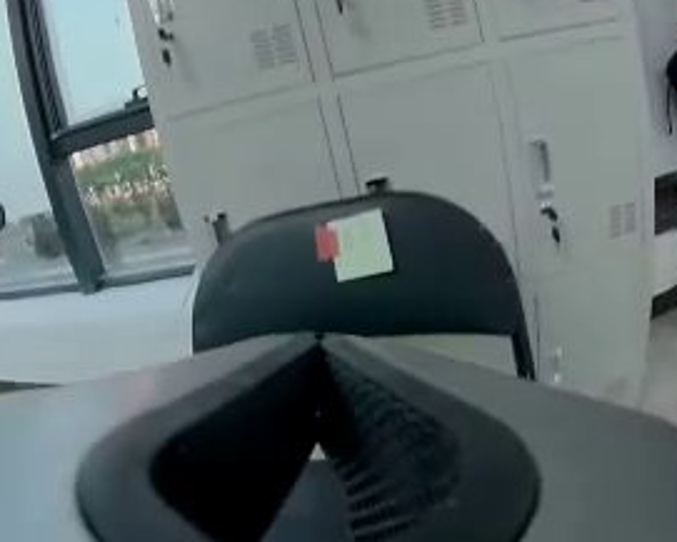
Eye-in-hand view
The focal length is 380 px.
### Find the distance between the spot at pixel (158, 228) and the camera. I need it in millimeters.
About 1465 millimeters

### Does the spot at pixel (156, 231) or the spot at pixel (605, 161) sit farther from the camera?
The spot at pixel (156, 231)

### the depth at the spot at pixel (261, 176) in millimeters?
About 606 millimeters

